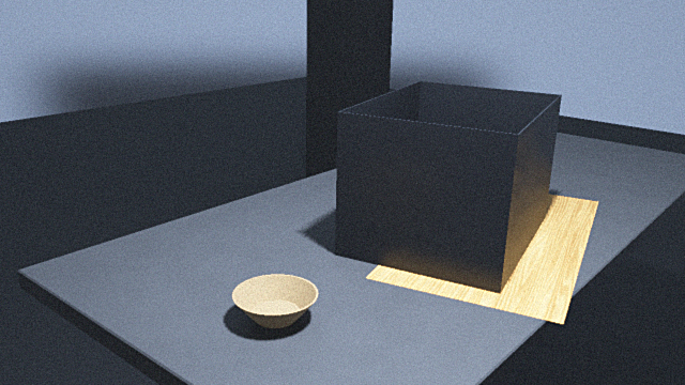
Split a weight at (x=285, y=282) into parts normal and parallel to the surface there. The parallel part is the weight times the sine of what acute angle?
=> 53 deg.
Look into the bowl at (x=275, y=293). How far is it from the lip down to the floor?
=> 25 mm.
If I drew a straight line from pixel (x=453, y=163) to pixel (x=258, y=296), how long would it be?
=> 299 mm.
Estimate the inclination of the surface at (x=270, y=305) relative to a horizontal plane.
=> 2 deg.
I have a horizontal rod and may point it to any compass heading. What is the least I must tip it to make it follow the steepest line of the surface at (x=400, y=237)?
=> 90 deg.
